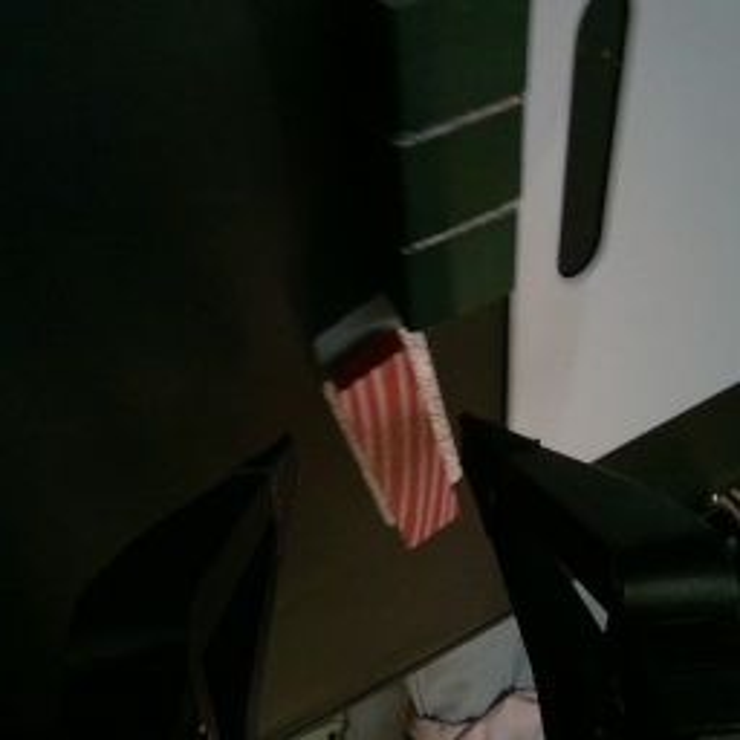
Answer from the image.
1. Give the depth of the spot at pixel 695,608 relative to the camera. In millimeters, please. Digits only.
72
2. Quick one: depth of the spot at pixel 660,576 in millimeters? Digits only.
72
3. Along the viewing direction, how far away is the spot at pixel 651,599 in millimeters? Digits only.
71
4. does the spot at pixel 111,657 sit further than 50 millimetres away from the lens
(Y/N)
Y
